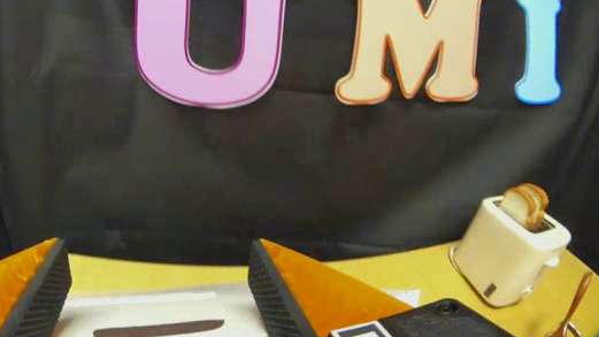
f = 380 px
the spot at (x=342, y=107) z-depth ... 639 millimeters
the spot at (x=192, y=167) depth (from camera) ... 637 millimeters
estimated 3D distance, the spot at (x=342, y=107) to the spot at (x=383, y=132) ... 106 millimeters
further back: the spot at (x=105, y=211) or the spot at (x=322, y=214) ... the spot at (x=322, y=214)
lens-to-spot at (x=383, y=132) distance ... 683 millimeters
extra camera distance the spot at (x=459, y=178) compared to the spot at (x=328, y=83) ... 154 millimeters
